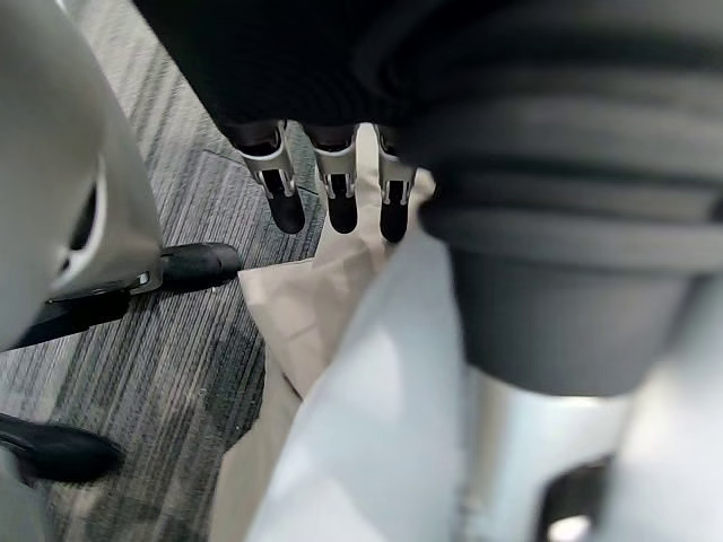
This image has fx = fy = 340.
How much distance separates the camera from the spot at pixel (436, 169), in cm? 6.1 centimetres
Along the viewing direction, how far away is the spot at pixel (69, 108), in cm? 17.8 centimetres
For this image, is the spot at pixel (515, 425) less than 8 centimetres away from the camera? yes
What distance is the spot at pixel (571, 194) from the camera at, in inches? 2.1 inches
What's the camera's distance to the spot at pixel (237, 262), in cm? 53.3 centimetres
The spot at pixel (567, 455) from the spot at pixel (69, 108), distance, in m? 0.257 metres
